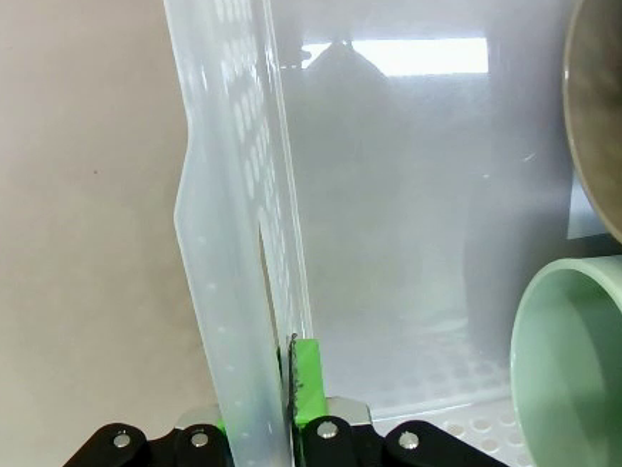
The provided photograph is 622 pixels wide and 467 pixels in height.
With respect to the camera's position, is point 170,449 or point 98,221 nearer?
point 170,449

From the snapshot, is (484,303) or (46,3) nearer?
(46,3)

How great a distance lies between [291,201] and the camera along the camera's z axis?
0.19 m

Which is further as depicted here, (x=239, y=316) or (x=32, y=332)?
(x=32, y=332)

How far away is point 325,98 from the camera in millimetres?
175

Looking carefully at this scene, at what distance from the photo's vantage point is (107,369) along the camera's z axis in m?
0.21

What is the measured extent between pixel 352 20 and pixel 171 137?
0.256ft

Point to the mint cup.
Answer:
(605, 378)

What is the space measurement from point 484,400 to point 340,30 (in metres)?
0.19

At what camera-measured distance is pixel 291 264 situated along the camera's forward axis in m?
0.19

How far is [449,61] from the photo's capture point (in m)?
0.17

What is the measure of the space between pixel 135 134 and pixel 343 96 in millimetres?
77

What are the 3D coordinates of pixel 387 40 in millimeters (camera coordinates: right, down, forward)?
(28, -66, 169)

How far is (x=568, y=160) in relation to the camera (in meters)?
0.20

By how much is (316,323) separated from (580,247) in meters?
0.13

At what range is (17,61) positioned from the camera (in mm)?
161

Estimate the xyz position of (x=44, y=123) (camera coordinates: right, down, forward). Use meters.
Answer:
(-0.099, -0.041, 0.172)

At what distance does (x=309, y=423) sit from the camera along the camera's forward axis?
0.342ft
